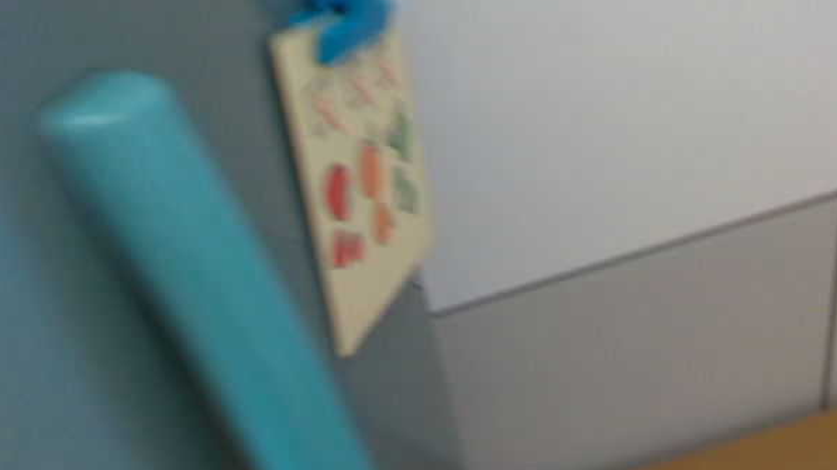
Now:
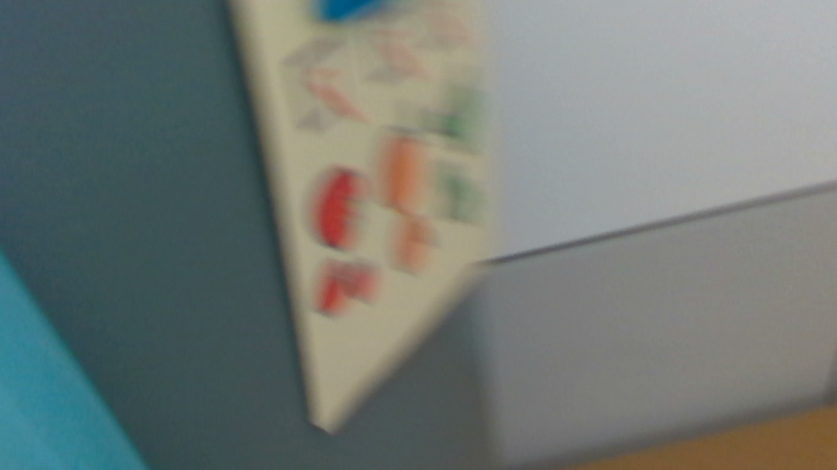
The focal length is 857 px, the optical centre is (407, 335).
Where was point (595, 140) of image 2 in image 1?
[588, 194]
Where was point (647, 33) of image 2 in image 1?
[621, 103]
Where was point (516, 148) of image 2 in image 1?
[521, 205]
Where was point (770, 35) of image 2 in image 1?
[727, 97]
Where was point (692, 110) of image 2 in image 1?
[669, 164]
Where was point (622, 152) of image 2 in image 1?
[613, 203]
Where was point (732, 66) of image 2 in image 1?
[698, 125]
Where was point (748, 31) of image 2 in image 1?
[708, 95]
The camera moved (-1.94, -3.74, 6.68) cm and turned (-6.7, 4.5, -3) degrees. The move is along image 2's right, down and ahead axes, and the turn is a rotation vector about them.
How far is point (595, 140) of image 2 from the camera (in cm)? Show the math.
In image 1: (588, 194)
Lens distortion: small
With the camera's turn undone = (588, 194) rotated by (6.7, -4.5, 3) degrees = (532, 99)
Disparity in x = 532 − 595 = -63 px
Pixels from centre = 532 − 407 = 125 px
Depth = (focal length × move right − pixels from centre × move ahead) / disparity = (857 × (-1.94) − 125 × 6.68) / (-63) = (-1662.58 − 835) / (-63) = -2497.58 / (-63) = 39.6 cm
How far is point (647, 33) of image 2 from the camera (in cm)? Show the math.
In image 1: (621, 103)
Lens distortion: small
With the camera's turn undone = (621, 103) rotated by (6.7, -4.5, 3) degrees = (572, 7)
Disparity in x = 572 − 647 = -75 px
Pixels from centre = 572 − 407 = 165 px
Depth = (focal length × move right − pixels from centre × move ahead) / disparity = (857 × (-1.94) − 165 × 6.68) / (-75) = (-1662.58 − 1102.2) / (-75) = -2764.78 / (-75) = 36.9 cm
